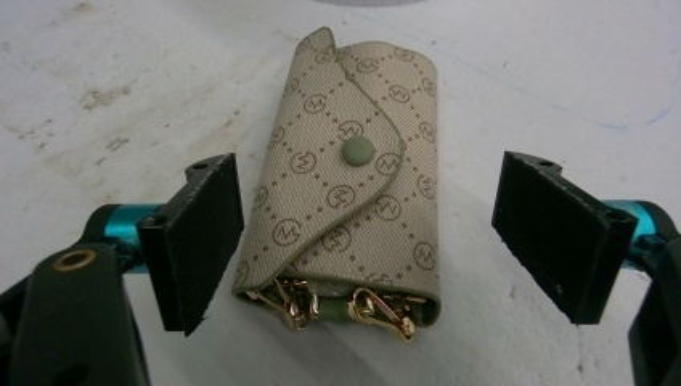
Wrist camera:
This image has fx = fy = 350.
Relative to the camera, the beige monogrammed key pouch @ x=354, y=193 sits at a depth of 10cm.
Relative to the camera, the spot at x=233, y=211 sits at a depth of 10cm.
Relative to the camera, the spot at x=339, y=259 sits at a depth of 10cm.
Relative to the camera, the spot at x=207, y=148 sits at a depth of 14cm.
